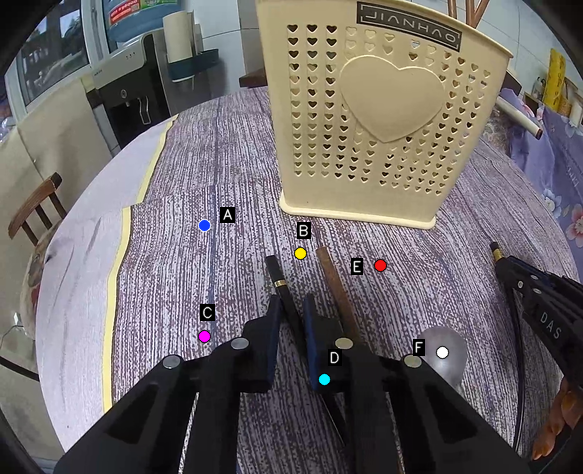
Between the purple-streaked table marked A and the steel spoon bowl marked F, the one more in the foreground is the steel spoon bowl.
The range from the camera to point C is 4.6 inches.
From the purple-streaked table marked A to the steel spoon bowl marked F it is 7.7 inches.
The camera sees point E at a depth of 5.6 inches.
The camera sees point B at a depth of 5.9 inches.
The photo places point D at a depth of 2.5 inches.
